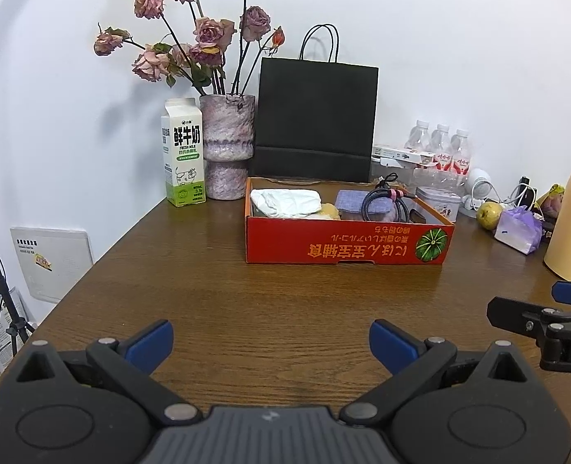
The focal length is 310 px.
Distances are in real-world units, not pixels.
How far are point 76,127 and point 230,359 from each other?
851mm

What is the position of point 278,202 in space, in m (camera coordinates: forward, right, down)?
(0.495, -0.012, -0.048)

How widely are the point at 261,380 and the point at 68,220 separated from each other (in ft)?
3.08

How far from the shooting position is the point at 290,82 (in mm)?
603

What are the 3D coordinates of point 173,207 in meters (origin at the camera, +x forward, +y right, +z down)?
(0.644, -0.244, -0.056)

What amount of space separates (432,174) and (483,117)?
262 mm

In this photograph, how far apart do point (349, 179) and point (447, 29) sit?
0.53 m

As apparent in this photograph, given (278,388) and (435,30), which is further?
(435,30)

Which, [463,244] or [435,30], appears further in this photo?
[435,30]

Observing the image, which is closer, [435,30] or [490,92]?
[435,30]

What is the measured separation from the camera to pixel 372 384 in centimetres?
24.9

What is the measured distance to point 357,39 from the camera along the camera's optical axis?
64.8 centimetres

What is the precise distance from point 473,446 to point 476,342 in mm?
331

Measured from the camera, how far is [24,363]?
6.1cm

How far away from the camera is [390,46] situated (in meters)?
0.65

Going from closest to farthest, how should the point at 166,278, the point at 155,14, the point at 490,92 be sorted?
the point at 166,278, the point at 155,14, the point at 490,92

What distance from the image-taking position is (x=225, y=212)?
626 millimetres

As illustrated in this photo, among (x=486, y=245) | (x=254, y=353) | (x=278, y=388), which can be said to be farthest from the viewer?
(x=486, y=245)

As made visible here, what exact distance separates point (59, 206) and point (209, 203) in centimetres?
60.1

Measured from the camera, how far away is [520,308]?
139mm

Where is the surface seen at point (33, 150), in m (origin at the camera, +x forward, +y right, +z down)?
(0.744, -0.833, -0.286)

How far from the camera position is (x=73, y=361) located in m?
0.07

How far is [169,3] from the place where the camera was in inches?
23.67
